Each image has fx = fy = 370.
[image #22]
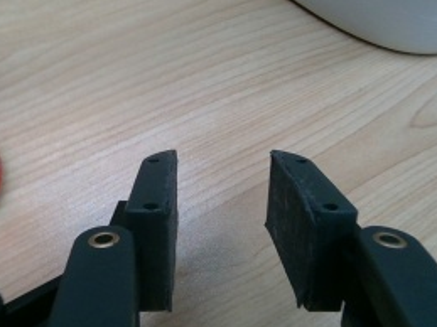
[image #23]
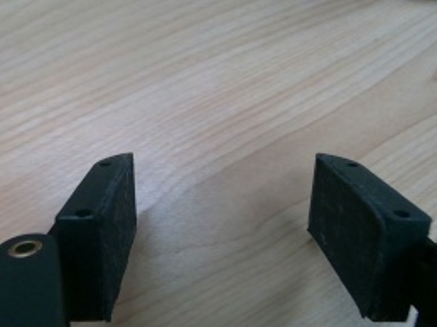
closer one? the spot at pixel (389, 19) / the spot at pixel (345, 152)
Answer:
spot at pixel (345, 152)
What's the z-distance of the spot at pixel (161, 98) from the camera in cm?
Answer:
13.5
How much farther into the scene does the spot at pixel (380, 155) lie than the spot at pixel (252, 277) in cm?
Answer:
2.4
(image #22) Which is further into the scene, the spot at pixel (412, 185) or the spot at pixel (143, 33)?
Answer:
spot at pixel (143, 33)
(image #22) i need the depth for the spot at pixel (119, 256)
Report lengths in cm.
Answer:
6.4
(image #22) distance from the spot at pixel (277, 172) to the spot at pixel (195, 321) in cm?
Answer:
5.4
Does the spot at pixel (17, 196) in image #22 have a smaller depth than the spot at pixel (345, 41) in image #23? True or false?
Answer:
True.
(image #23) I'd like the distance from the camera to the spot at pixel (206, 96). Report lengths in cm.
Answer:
13.7
